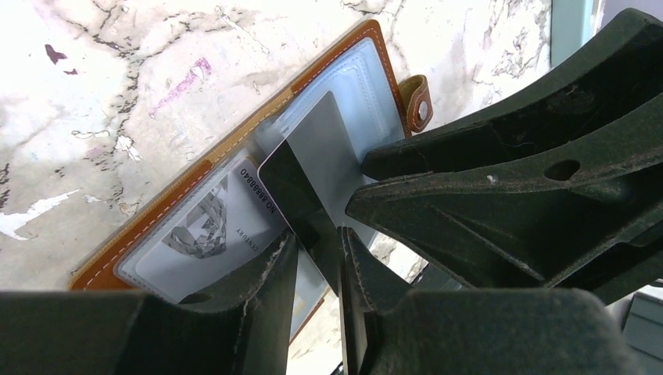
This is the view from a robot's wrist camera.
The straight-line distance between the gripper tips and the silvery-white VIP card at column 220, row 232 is 43 millimeters.
